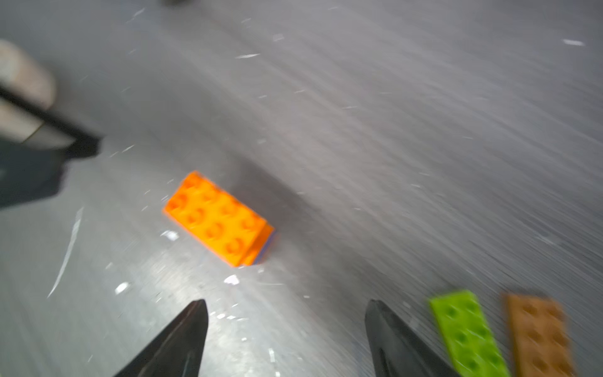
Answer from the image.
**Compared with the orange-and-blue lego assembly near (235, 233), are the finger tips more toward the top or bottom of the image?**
bottom

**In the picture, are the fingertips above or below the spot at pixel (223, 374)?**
above

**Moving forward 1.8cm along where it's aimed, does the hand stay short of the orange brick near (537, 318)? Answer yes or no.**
yes

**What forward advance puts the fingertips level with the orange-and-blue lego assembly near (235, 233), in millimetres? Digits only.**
41

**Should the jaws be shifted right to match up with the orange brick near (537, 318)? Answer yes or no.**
yes

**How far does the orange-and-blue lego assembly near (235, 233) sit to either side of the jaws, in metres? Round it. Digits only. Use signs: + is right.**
-0.04

